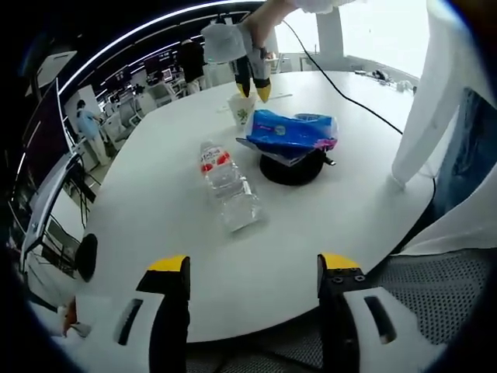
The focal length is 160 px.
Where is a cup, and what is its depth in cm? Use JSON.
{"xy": [242, 106], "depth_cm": 34.0}
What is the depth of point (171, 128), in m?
0.510
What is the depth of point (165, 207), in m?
0.248
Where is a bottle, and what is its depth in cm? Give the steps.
Pixel: (230, 188)
Edges: (210, 190), (244, 176)
Span in pixels = sqrt((244 - 210)^2 + (190 - 176)^2) = 37 px
Actual span: about 4.6 cm
Distance from the camera = focal length * actual span / span in pixels = 160 * 4.6 / 37 = 19.9 cm
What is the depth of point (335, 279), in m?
0.075
